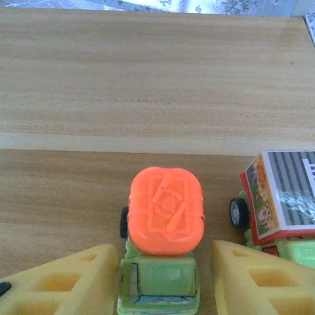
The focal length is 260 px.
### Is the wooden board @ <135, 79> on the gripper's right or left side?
The wooden board @ <135, 79>? left.

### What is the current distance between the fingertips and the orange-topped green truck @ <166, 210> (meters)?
It's 0.021 m.

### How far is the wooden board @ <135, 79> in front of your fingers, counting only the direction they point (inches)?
3.6 in more.

